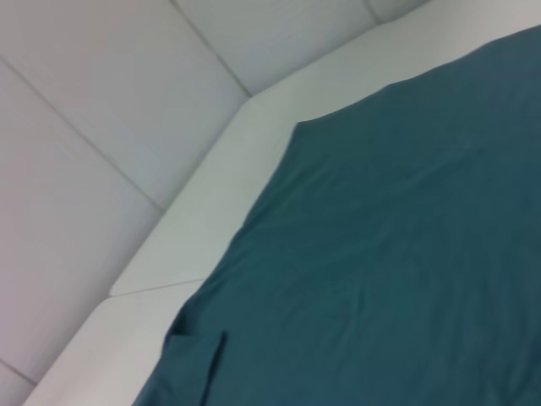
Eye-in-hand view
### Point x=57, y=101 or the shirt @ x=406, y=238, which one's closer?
the shirt @ x=406, y=238

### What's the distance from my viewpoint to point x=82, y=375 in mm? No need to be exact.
724 mm

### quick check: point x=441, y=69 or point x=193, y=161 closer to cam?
point x=441, y=69

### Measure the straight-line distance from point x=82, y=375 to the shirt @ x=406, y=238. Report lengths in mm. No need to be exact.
512 mm

